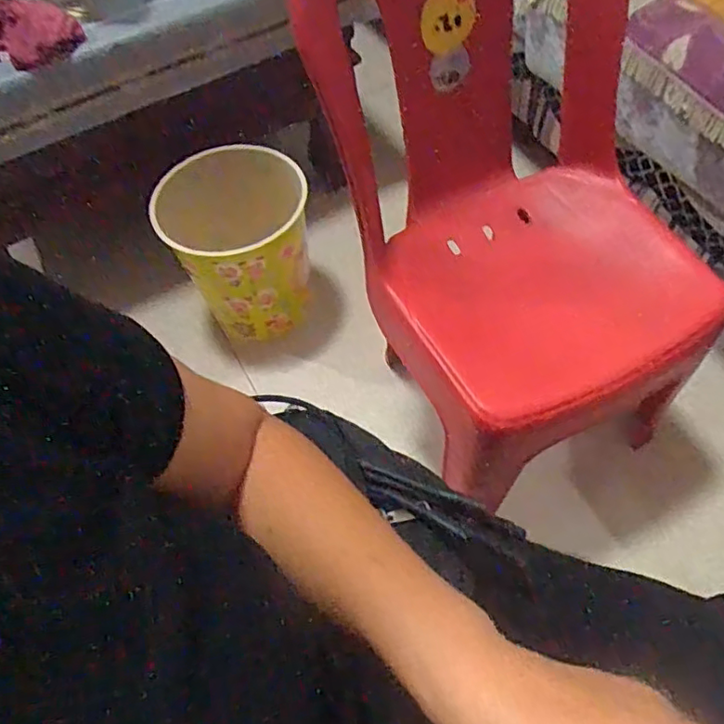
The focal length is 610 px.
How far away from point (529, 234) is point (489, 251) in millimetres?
55

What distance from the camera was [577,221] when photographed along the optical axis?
0.762 metres

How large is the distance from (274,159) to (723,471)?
0.852 meters

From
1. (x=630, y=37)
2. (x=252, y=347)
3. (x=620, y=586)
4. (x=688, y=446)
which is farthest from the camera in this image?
(x=252, y=347)

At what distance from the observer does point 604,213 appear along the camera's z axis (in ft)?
2.486

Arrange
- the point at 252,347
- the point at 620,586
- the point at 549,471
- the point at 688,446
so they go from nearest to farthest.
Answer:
the point at 620,586 < the point at 688,446 < the point at 549,471 < the point at 252,347

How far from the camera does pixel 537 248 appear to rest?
77.9cm

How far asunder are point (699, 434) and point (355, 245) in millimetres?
678

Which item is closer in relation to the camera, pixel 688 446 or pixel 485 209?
pixel 485 209

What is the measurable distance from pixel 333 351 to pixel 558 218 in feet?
1.502

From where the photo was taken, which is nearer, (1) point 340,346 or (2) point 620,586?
(2) point 620,586

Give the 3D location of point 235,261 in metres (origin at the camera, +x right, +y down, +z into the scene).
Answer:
(-0.175, -0.139, 0.838)

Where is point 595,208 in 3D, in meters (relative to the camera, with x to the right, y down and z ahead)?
(0.291, -0.192, 0.758)

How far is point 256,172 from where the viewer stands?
92.3 cm

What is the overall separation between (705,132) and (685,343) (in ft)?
0.992

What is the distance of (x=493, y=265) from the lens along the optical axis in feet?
2.571

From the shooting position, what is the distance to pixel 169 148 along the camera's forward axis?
912 mm

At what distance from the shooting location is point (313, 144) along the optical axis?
3.079 ft

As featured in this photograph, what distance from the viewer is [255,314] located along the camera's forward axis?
95.3 cm

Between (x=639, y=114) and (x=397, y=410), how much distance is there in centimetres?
58.8

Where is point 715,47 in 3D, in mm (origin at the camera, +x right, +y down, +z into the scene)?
(409, -364, 705)

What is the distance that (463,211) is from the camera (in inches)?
29.86

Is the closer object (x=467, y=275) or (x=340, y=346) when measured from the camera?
(x=467, y=275)
